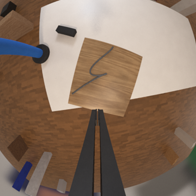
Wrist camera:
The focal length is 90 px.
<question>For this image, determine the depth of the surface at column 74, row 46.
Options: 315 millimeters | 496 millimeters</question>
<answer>315 millimeters</answer>
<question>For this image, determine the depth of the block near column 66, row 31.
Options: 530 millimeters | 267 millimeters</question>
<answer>267 millimeters</answer>
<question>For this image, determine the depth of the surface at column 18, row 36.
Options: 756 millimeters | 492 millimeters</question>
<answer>756 millimeters</answer>
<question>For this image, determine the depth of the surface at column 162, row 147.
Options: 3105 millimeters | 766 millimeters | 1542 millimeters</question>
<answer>1542 millimeters</answer>
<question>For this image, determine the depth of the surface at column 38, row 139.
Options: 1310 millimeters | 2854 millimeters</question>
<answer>1310 millimeters</answer>
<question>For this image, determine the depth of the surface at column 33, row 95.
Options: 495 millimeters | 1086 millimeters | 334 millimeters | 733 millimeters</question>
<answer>1086 millimeters</answer>
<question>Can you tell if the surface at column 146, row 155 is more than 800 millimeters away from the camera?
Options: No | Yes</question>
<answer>Yes</answer>
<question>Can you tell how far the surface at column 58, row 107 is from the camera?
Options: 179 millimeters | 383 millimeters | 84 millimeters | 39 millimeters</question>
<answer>383 millimeters</answer>
